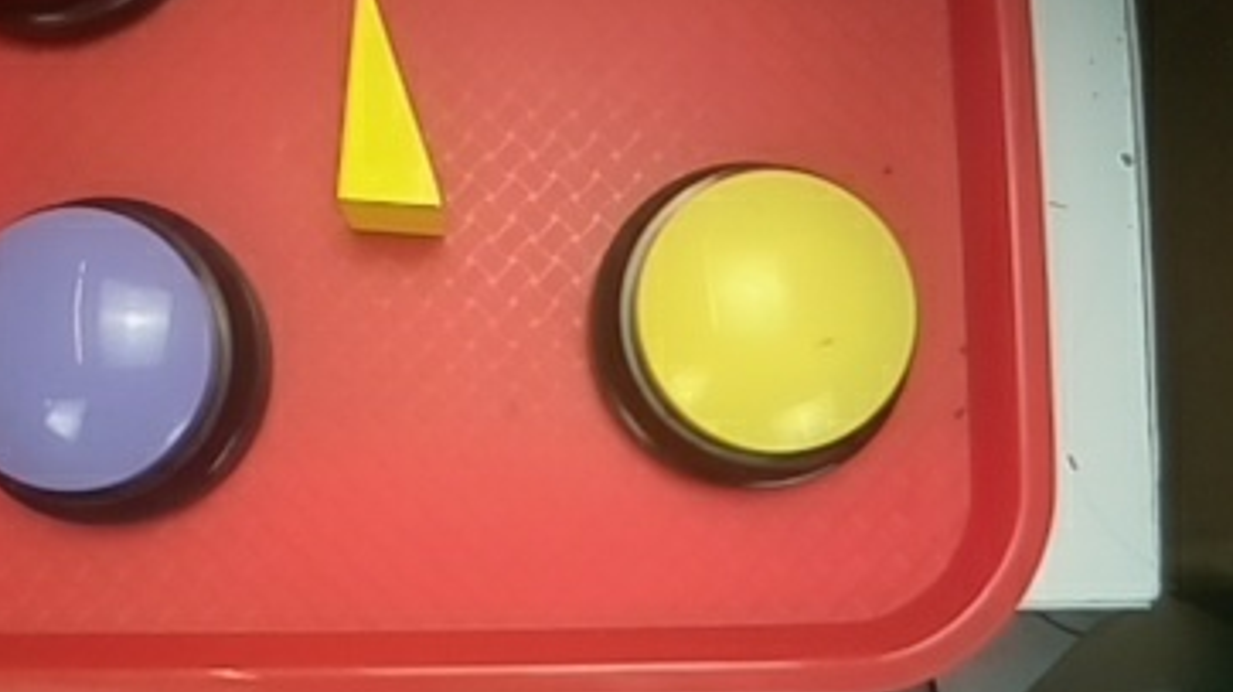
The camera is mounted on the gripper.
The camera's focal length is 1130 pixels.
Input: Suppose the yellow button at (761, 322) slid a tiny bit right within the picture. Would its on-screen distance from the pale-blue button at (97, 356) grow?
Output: yes
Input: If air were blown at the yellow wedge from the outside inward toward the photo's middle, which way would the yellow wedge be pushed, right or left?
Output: right
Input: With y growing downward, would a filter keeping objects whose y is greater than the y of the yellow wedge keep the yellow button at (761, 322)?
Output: yes
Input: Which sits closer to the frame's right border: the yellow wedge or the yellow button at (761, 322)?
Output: the yellow button
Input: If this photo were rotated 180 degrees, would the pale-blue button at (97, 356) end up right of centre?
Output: yes
